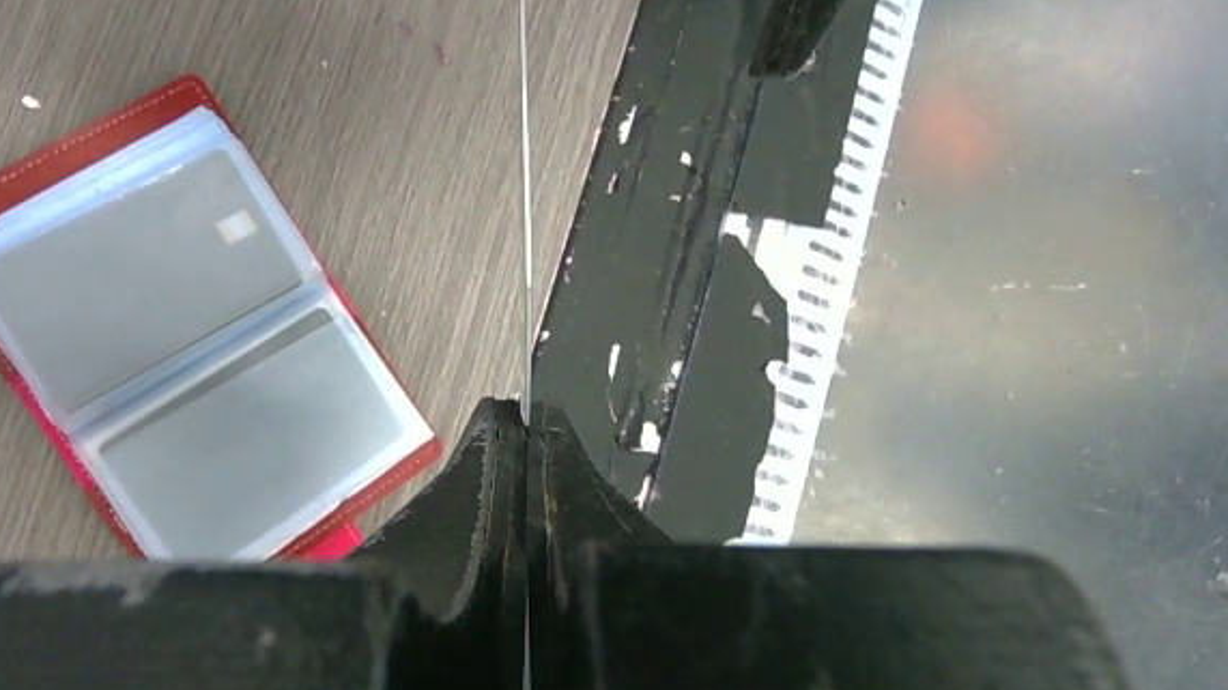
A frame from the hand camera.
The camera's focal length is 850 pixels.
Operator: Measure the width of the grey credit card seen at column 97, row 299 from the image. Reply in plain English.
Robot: I'd estimate 5.2 centimeters.
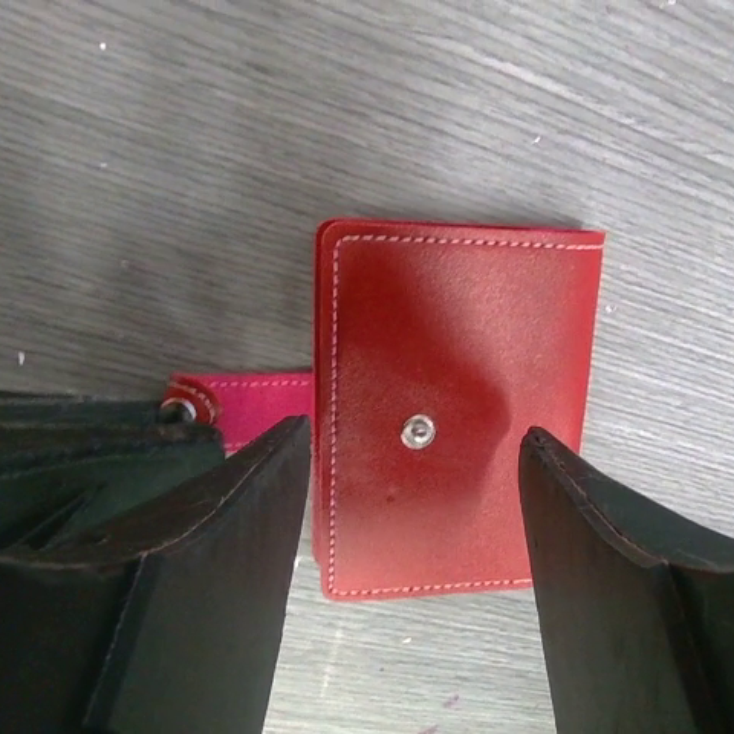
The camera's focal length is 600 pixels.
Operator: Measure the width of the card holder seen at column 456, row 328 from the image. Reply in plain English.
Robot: I'd estimate 7.3 centimeters.
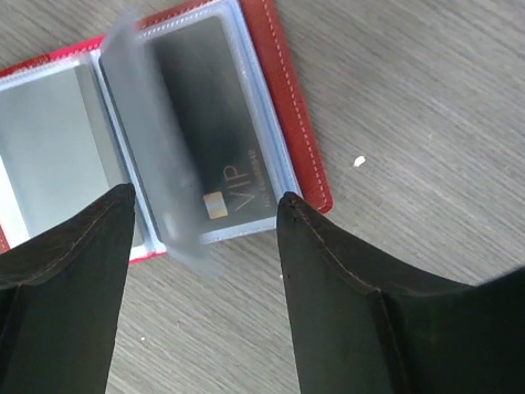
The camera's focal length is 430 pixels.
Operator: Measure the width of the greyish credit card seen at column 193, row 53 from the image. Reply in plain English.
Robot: I'd estimate 3.0 centimeters.
